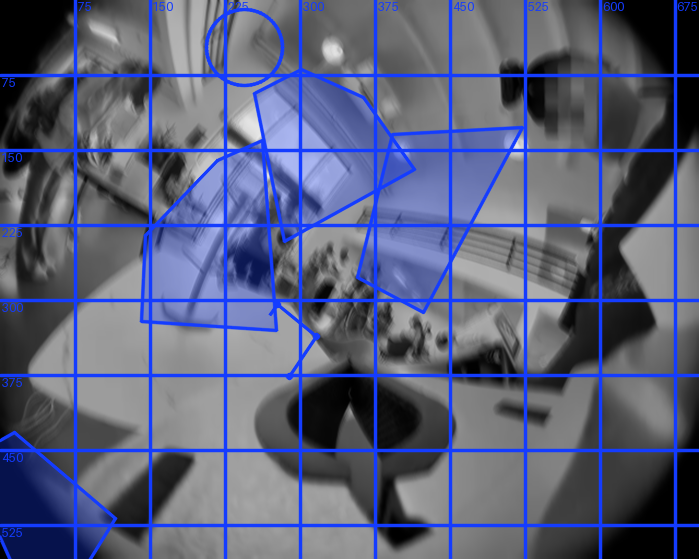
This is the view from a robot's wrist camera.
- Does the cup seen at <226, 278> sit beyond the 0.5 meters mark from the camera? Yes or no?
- No.
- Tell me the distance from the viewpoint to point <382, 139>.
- Roughly 4.14 meters.
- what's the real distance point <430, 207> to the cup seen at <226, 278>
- Roughly 4.77 meters.
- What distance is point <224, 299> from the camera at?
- Roughly 0.51 meters.
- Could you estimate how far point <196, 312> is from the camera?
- Roughly 0.33 meters.
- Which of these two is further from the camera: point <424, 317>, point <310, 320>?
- Point <424, 317>.
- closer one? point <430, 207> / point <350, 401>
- Point <350, 401>.
